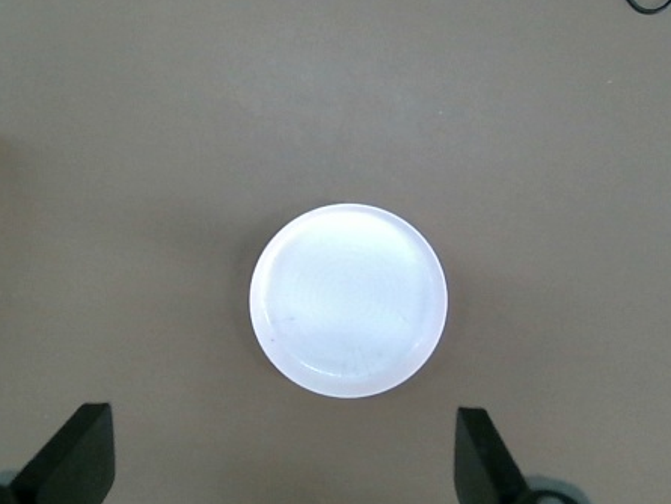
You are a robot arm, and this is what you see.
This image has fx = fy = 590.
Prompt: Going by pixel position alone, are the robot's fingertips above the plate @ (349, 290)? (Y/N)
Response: N.

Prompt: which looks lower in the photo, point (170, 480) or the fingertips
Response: In the photo, point (170, 480) appears lower than the fingertips.

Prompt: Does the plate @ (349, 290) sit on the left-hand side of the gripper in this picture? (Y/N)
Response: N

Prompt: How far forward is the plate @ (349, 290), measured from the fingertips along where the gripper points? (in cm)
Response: About 38.5 cm, forward only.

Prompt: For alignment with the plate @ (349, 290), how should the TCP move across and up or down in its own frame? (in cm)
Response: You'd move 3.4 cm to the right and 6.2 cm down.

